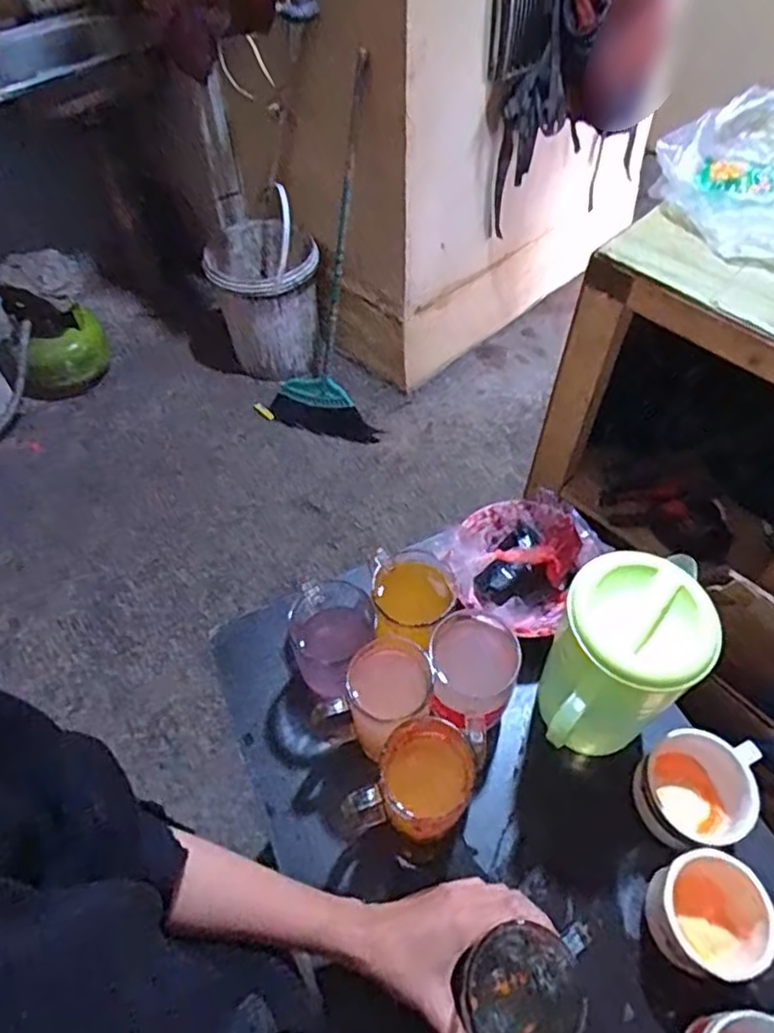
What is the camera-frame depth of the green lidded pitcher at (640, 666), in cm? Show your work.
Edges: (617, 550), (617, 752)
Physical size parallel to the image plane ≈ 16.9 cm
Size in pixels = 752 − 550 = 202 px
Focal length ≈ 650 px
Depth = focal length × physical size ÷ size in pixels = 650 × 16.9 ÷ 202 = 54.4 cm
